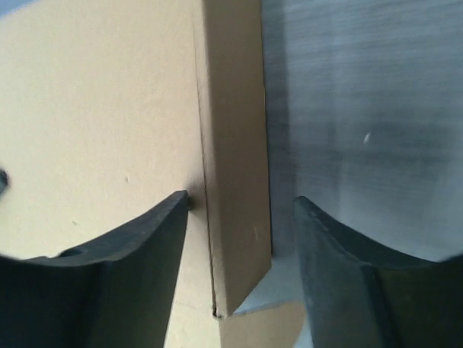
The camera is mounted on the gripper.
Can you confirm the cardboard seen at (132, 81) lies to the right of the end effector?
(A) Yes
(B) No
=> B
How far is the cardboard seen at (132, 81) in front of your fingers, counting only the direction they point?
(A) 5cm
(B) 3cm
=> A
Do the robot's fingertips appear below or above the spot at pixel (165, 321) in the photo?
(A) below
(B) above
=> B
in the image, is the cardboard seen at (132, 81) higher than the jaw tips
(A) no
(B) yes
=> B
